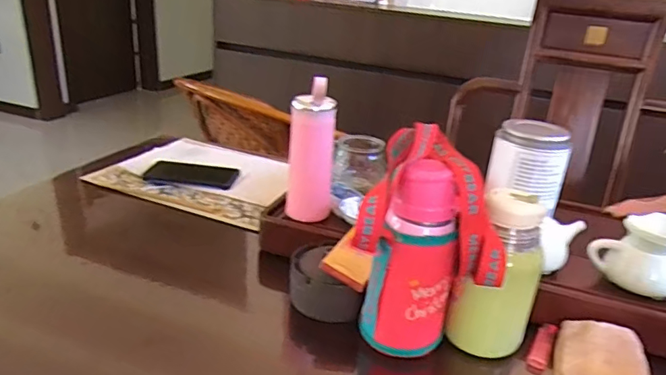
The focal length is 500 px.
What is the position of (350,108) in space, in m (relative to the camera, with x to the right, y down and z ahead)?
(0.081, -0.362, 2.314)

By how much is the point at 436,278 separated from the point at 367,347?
135 mm

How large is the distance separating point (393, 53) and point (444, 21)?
0.810ft

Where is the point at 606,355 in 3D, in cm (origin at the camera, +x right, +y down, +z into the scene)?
(30.0, 18.4, 53.6)

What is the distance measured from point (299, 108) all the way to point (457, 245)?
0.960ft

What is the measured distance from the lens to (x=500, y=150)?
714 mm

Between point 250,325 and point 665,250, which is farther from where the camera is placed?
point 250,325

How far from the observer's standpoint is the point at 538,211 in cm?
51.7

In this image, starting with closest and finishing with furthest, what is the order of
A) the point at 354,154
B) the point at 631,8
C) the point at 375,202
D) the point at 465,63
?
1. the point at 375,202
2. the point at 354,154
3. the point at 631,8
4. the point at 465,63

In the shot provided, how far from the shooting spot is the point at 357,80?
228.1 cm

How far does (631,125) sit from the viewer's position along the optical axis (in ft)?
4.042

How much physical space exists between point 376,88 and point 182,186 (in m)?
1.512

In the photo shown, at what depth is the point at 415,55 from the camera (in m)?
2.194

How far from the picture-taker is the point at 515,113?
1.291 m

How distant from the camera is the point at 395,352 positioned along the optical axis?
0.571 meters

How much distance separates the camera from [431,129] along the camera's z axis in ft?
1.765

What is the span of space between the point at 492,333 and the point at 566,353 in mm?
85

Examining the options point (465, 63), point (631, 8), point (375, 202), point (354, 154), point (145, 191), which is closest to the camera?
point (375, 202)

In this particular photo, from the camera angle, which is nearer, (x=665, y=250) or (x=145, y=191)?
(x=665, y=250)

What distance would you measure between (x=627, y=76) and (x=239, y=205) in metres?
0.993

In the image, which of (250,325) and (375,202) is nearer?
(375,202)

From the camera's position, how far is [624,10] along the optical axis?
3.799ft

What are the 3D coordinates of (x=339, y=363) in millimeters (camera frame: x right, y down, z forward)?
(8, 222, 624)
